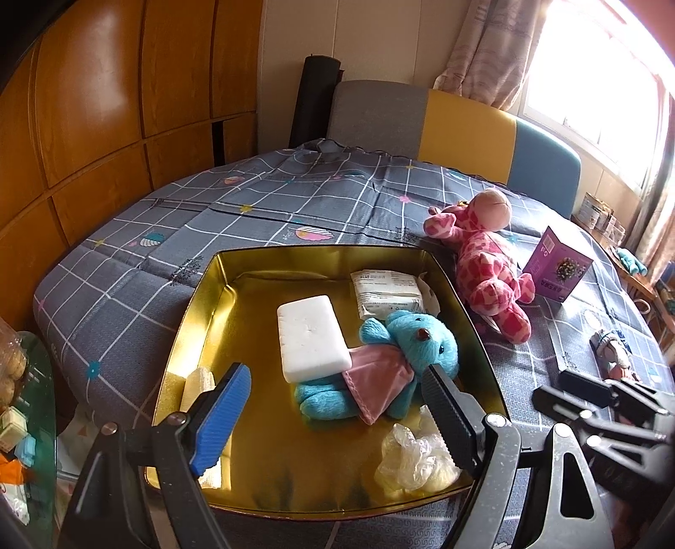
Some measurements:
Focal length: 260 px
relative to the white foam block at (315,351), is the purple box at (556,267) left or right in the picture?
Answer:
right
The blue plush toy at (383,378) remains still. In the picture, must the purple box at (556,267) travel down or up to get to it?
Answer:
down
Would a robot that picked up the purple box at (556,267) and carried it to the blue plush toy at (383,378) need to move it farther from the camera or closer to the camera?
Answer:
closer
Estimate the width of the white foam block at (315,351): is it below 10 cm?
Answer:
yes
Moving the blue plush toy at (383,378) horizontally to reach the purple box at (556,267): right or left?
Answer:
right
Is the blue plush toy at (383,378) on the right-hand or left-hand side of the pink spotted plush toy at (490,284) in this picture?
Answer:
left
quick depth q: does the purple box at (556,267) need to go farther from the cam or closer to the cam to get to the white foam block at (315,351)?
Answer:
closer
